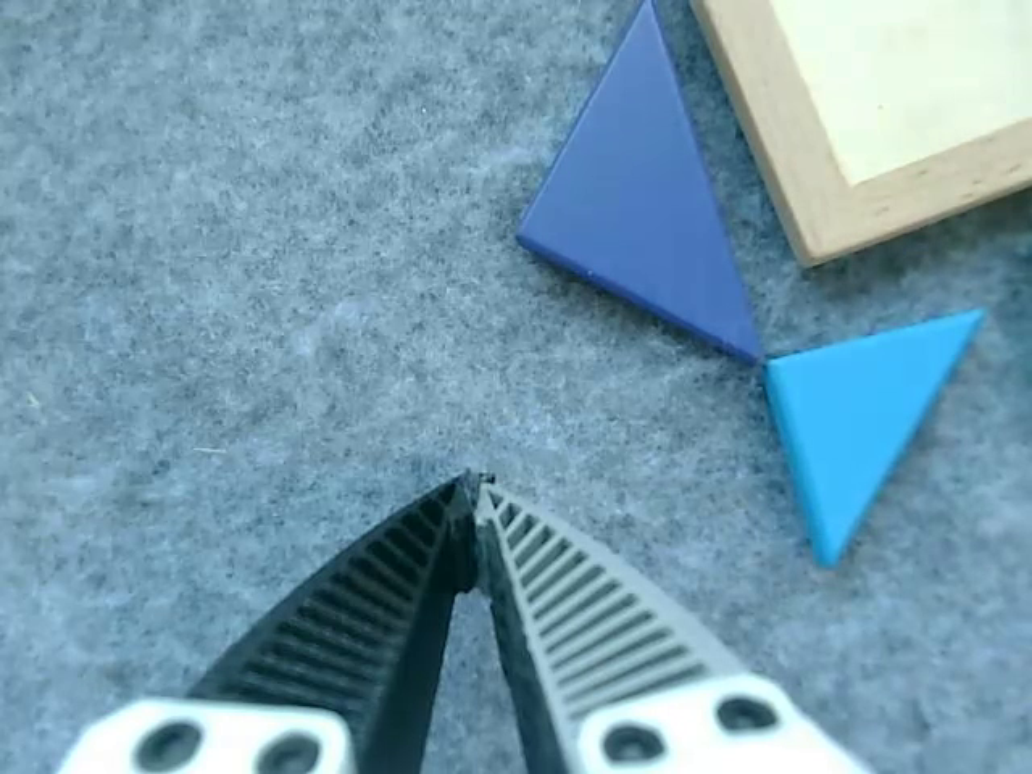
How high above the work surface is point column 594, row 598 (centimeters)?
approx. 3.6 cm
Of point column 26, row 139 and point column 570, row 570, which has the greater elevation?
point column 570, row 570
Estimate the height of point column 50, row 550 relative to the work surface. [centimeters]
approx. 0.0 cm
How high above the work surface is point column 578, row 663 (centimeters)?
approx. 4.6 cm
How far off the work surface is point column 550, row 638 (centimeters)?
approx. 4.3 cm
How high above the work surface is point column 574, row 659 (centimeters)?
approx. 4.6 cm
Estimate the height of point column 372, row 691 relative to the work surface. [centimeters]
approx. 5.0 cm
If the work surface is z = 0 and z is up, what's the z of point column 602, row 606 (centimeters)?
approx. 3.8 cm
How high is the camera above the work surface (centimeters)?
approx. 13.0 cm
